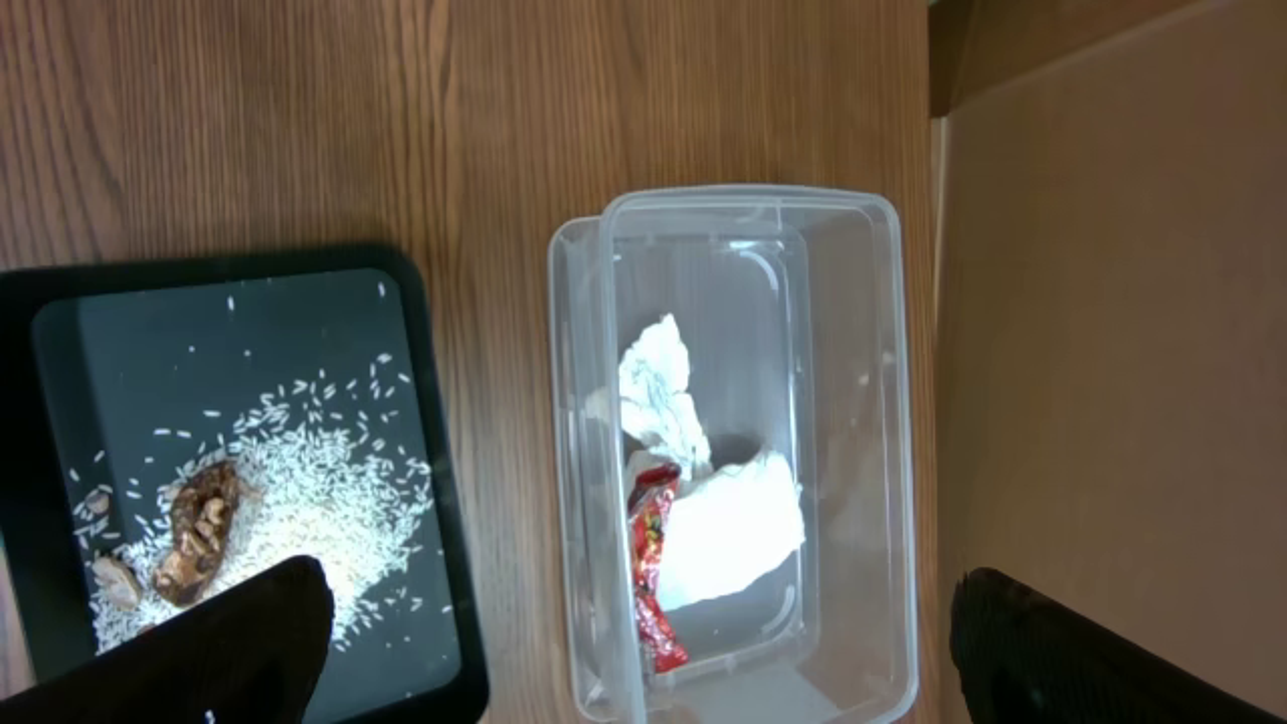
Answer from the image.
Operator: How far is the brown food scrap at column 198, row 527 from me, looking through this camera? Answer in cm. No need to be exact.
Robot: The brown food scrap at column 198, row 527 is at a depth of 32 centimeters.
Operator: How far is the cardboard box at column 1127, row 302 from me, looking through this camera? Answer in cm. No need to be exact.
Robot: The cardboard box at column 1127, row 302 is at a depth of 43 centimeters.
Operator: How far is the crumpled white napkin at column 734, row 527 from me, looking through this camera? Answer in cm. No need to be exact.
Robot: The crumpled white napkin at column 734, row 527 is at a depth of 42 centimeters.
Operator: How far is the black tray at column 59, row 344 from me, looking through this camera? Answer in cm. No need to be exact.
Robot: The black tray at column 59, row 344 is at a depth of 31 centimeters.
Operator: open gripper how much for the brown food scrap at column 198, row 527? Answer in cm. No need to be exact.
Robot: The width of the brown food scrap at column 198, row 527 is 3 centimeters.
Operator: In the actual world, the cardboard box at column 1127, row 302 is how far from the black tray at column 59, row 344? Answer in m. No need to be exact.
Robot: distance from the cardboard box at column 1127, row 302 to the black tray at column 59, row 344 is roughly 0.62 meters
